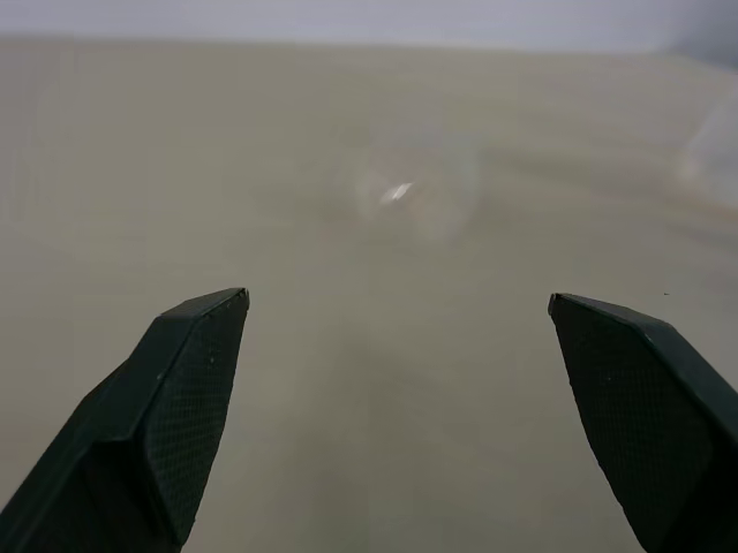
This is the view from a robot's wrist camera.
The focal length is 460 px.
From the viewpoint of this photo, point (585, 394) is 3 inches away.
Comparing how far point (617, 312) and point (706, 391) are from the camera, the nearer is point (706, 391).
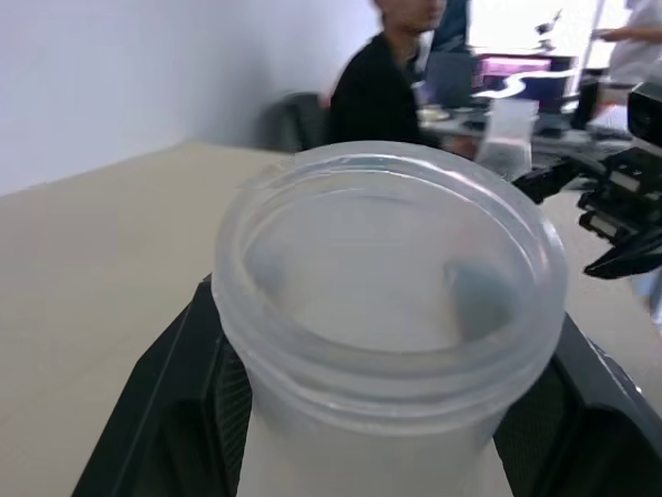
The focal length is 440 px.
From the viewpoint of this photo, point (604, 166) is 10 inches away.
